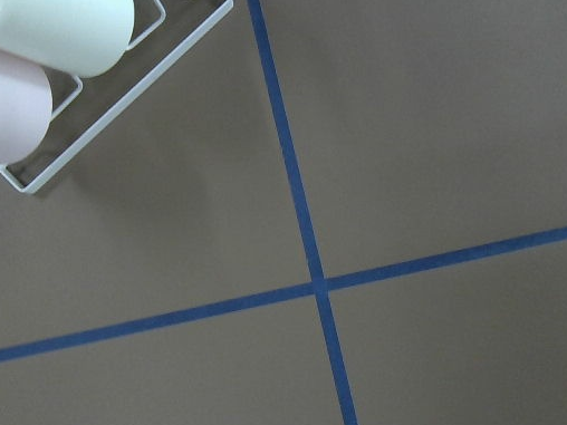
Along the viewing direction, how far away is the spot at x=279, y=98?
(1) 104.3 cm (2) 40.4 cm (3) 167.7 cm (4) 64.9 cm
(2) 40.4 cm
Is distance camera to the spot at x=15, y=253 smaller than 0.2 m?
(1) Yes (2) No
(2) No
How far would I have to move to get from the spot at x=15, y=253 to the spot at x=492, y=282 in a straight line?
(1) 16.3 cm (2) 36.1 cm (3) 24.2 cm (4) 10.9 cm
(2) 36.1 cm
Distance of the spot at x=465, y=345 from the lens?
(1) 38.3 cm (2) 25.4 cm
(1) 38.3 cm
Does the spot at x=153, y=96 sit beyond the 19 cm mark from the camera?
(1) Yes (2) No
(1) Yes
